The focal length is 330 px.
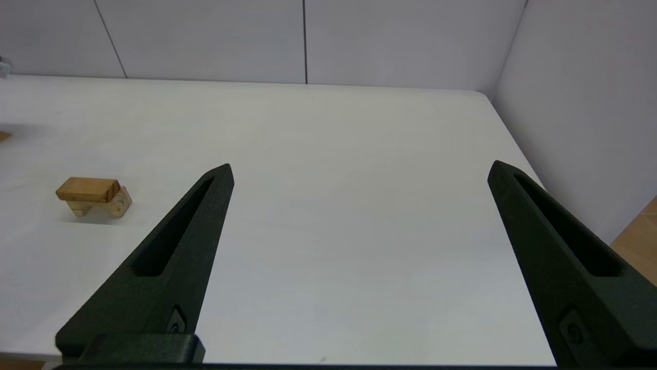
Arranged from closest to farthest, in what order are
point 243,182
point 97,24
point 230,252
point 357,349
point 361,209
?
point 357,349
point 230,252
point 361,209
point 243,182
point 97,24

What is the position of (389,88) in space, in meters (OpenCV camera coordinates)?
(0.122, -0.201, 0.677)

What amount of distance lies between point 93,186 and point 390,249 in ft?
1.138

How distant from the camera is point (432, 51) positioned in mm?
619

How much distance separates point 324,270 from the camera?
348 mm

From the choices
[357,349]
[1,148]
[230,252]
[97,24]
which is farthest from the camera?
[97,24]

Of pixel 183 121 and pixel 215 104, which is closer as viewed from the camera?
pixel 183 121

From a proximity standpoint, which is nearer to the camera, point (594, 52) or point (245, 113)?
point (594, 52)

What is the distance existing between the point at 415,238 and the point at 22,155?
1.909 feet

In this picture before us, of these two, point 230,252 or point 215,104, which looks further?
point 215,104

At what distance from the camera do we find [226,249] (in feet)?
1.204

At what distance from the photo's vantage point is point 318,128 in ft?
1.835

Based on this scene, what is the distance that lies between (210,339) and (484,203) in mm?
352

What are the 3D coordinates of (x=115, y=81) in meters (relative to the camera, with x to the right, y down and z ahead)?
(-0.451, -0.221, 0.693)

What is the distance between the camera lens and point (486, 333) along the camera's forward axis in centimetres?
29.8

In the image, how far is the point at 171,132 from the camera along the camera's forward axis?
54.5 centimetres

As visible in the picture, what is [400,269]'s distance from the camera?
1.148 ft

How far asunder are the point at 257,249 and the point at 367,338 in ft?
0.493

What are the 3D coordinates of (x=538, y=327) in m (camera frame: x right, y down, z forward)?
(0.192, 0.129, 0.303)

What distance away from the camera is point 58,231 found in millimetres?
384

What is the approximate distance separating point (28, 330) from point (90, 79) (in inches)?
23.26

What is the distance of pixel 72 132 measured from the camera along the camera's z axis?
545 millimetres

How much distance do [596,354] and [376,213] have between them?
0.341m
